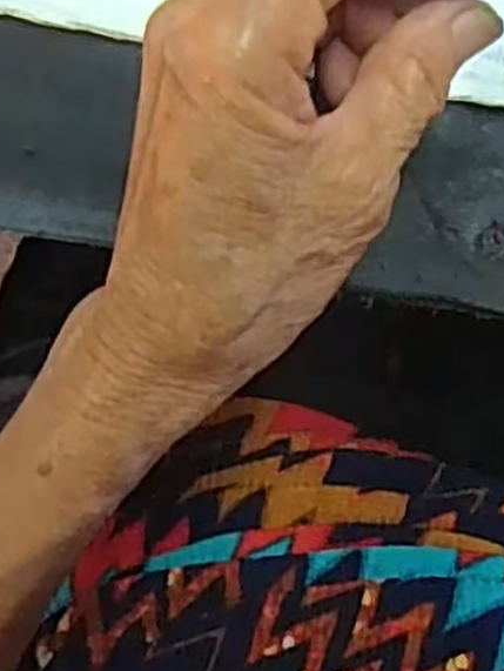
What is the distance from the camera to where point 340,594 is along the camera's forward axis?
265 millimetres

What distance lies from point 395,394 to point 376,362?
1.5 cm

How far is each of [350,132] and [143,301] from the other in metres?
0.054

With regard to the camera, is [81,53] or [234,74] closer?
[234,74]

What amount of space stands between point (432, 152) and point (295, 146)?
75mm

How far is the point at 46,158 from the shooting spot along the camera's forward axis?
0.238 metres

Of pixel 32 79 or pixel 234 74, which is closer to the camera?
pixel 234 74

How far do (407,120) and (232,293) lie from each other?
0.051m

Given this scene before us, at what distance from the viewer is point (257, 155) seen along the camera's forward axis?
173mm

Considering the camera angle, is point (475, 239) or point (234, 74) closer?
point (234, 74)

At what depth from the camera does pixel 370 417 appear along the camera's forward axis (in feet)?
1.238

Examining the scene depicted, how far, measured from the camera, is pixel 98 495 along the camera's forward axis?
205mm

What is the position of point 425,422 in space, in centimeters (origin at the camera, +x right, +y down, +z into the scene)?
(7.1, 3.5, 37.7)

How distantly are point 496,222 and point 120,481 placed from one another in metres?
0.117

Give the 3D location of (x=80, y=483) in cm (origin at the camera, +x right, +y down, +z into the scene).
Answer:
(-3.5, 3.0, 20.4)

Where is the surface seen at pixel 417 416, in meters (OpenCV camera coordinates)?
(0.067, 0.032, 0.377)

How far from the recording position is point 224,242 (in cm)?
18.1

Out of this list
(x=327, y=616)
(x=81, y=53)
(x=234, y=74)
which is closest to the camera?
(x=234, y=74)

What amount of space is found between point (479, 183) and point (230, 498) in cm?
13.4

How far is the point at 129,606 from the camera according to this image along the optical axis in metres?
0.272

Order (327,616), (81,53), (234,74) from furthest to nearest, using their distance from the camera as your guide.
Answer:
(327,616), (81,53), (234,74)

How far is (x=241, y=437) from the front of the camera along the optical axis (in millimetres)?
340

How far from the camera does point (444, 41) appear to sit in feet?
0.628
